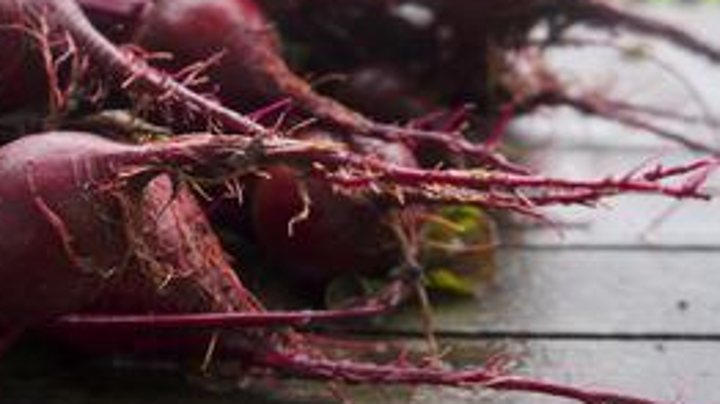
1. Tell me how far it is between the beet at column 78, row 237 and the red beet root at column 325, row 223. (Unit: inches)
4.2 inches.
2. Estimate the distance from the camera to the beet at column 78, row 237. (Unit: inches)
13.3 inches.
